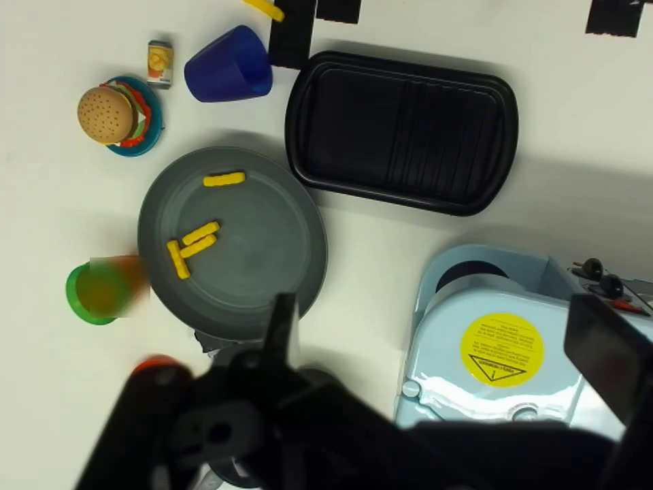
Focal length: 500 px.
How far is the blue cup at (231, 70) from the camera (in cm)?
57.6
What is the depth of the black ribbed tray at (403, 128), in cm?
56.0
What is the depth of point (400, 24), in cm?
54.9
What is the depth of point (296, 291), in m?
0.650
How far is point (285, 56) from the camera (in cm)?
58.1
